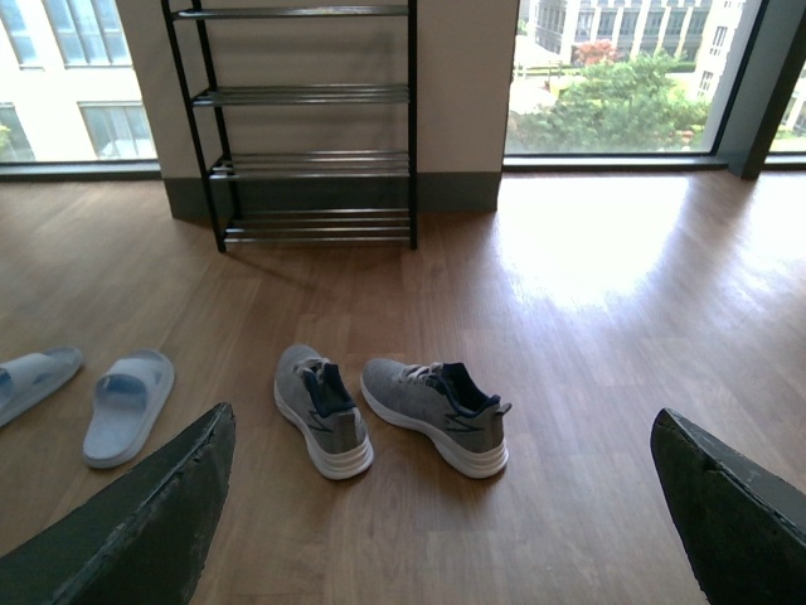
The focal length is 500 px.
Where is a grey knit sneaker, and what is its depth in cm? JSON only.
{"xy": [435, 400], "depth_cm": 71.4}
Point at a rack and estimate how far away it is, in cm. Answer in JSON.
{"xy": [370, 223], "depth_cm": 144.0}
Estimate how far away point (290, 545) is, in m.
0.62
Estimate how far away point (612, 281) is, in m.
1.14
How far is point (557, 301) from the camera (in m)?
1.06
